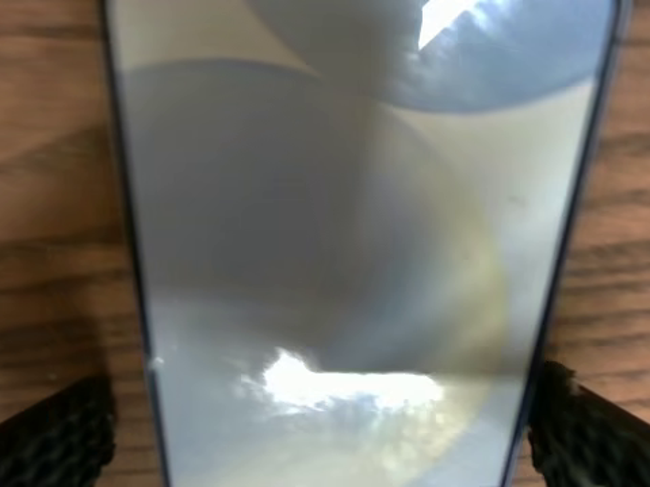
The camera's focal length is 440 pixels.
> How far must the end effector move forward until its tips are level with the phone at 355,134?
0.6 centimetres.
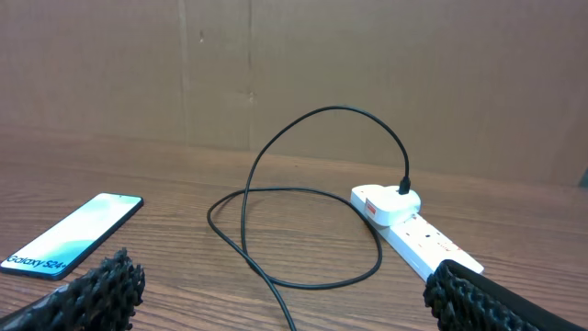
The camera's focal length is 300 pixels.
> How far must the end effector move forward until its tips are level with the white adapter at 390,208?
25.3 centimetres.
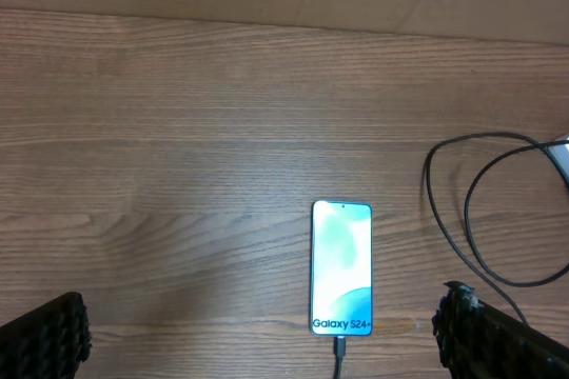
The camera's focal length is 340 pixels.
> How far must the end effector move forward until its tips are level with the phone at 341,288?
24.4 centimetres.
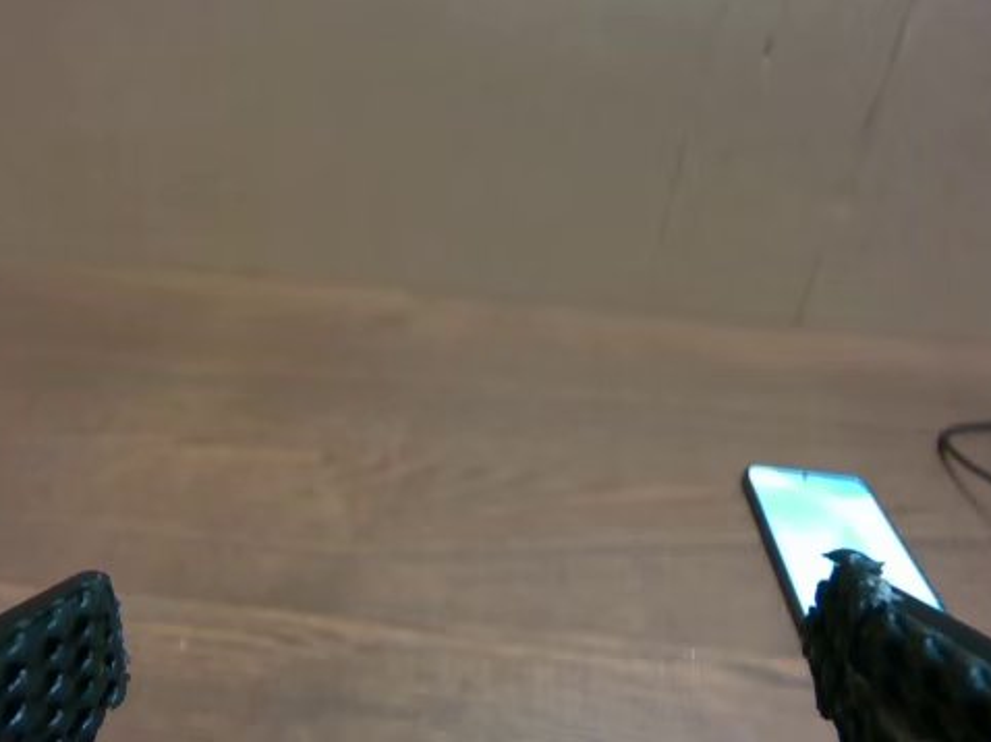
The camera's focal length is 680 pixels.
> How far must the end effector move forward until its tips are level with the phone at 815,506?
24.9 centimetres.
